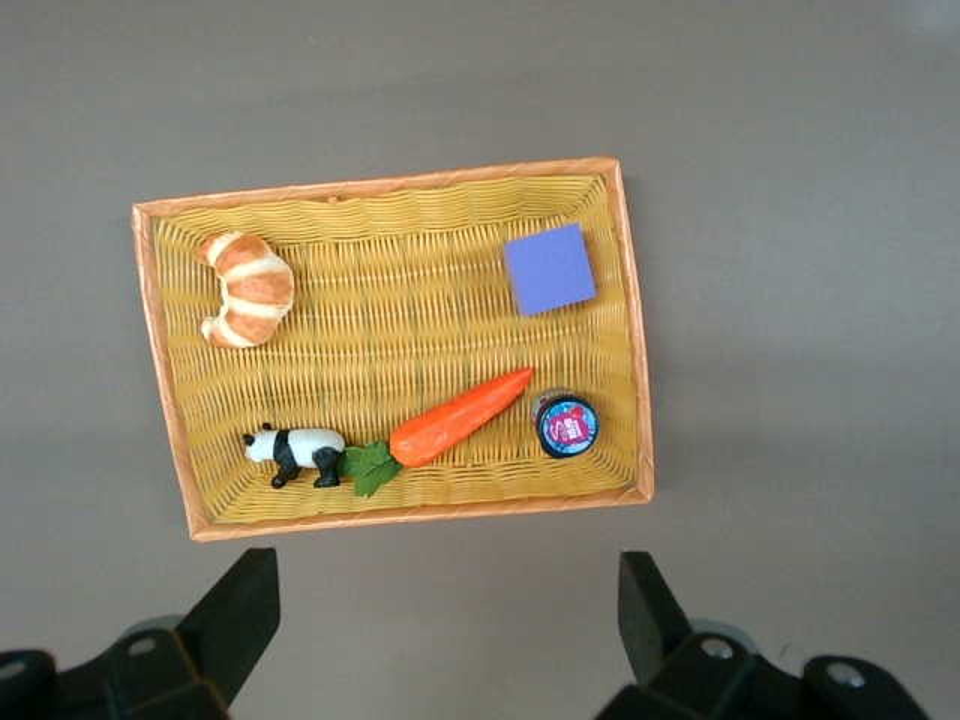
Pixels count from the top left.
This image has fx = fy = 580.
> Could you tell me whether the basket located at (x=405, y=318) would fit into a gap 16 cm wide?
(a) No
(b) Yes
(a)
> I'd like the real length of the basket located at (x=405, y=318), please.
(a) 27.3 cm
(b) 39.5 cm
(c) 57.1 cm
(b)
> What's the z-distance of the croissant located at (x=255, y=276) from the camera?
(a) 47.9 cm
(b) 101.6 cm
(a)
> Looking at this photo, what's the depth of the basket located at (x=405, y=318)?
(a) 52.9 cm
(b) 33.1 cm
(a)
